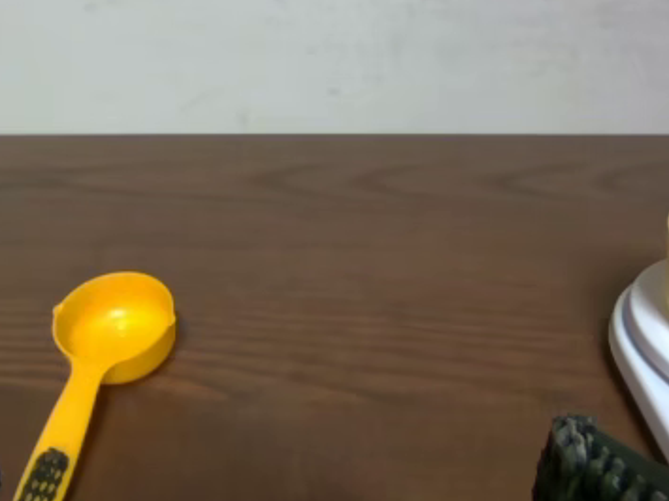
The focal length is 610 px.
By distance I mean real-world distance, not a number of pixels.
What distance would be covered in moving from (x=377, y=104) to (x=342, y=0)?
0.103m

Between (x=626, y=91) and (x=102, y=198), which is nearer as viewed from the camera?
(x=102, y=198)

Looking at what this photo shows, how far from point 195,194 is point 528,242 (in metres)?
0.258

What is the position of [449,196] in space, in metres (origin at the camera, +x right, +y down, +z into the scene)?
(0.090, -0.043, 0.501)

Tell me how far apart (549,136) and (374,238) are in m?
0.260

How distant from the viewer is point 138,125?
1.924 ft

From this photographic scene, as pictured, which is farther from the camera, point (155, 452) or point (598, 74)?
point (598, 74)

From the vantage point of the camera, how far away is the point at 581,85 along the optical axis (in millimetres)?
601

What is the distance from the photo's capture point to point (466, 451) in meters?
0.293

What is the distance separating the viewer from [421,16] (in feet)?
1.815

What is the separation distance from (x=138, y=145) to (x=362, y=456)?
15.70 inches

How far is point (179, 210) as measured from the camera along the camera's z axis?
0.473m

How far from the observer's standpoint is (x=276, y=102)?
1.919 feet

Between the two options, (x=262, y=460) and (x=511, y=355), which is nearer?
(x=262, y=460)

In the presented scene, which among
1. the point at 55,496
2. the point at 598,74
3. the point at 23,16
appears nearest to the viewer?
the point at 55,496

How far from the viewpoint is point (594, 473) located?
0.090 meters

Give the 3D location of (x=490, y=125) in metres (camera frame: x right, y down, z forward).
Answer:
(0.151, -0.123, 0.615)

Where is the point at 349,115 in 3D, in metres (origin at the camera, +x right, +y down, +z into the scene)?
(0.013, -0.131, 0.598)

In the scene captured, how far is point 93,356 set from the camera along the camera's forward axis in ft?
1.026

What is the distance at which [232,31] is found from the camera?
0.546m

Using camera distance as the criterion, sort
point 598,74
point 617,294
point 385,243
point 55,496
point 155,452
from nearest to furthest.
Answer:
point 55,496 < point 155,452 < point 617,294 < point 385,243 < point 598,74

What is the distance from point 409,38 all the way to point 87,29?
294 millimetres

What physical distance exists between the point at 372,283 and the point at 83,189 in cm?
26.4
